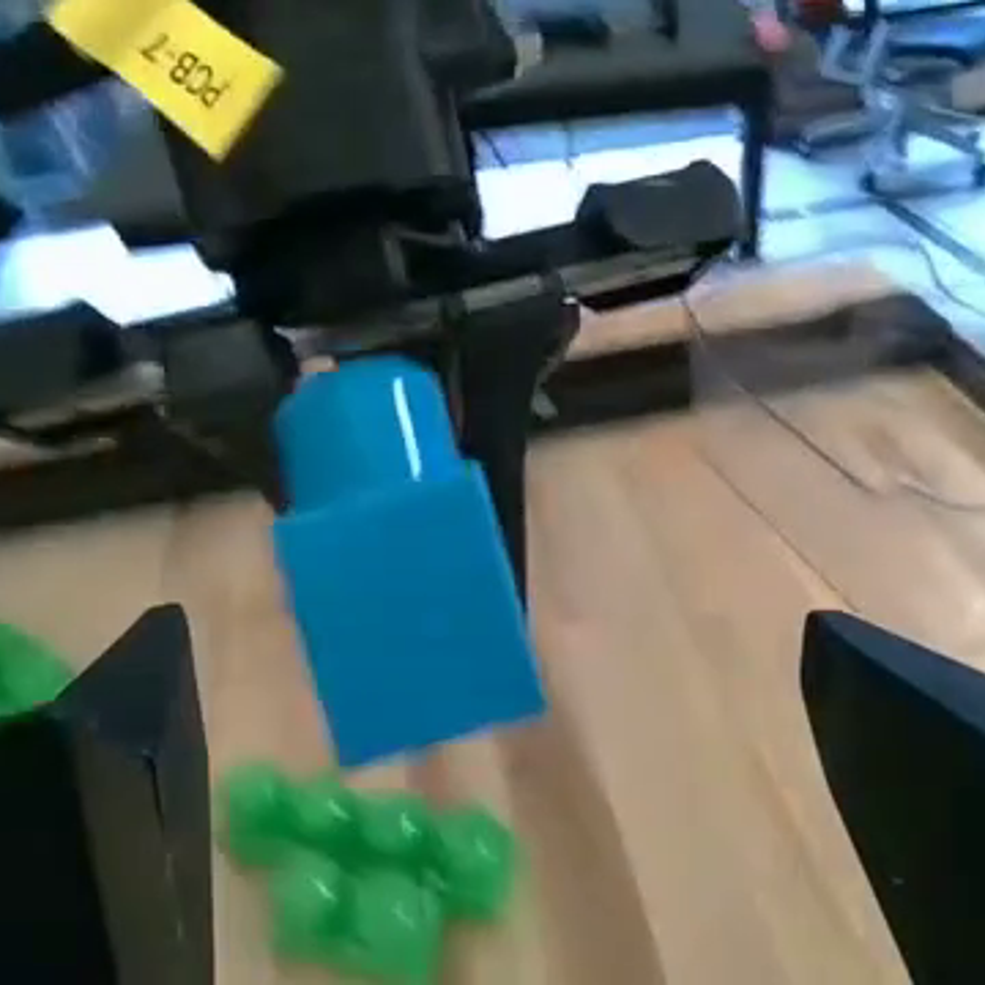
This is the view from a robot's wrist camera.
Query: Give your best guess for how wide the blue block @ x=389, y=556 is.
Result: ~0.031 m
